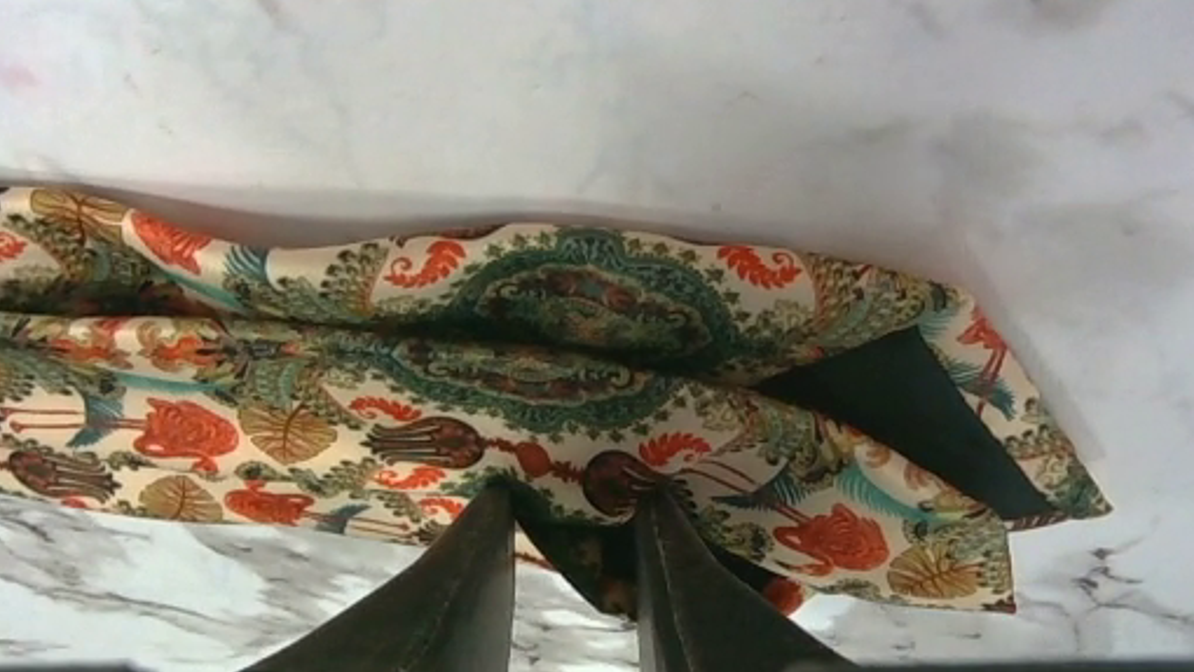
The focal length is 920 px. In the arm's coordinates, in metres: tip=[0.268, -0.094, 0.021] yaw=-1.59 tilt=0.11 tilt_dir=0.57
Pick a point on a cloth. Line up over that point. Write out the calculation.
Cloth: at (76, 352)
Going straight down, the gripper lands at: (577, 503)
Error right in the picture ≈ -0.070 m
Error up in the picture ≈ 0.032 m
Picture right, in the arm's axes = (cos(yaw), sin(yaw)) = (cos(-1.59), sin(-1.59)) = (-0.019, -1.000)
Picture up, in the arm's axes = (-sin(yaw), cos(yaw)) = (1.000, -0.019)
Move = error right × picture right + error up × picture up = -0.070 × (-0.019, -1.000) + 0.032 × (1.000, -0.019) = (0.033, 0.069) m
Target = tip + move = (0.268, -0.094) + (0.033, 0.069) = (0.301, -0.025) m
Length of the move = √(0.033² + 0.069²) = 0.076 m
Lined up to begin with (within 0.02 m)? 0.076 ≥ 0.02, so no
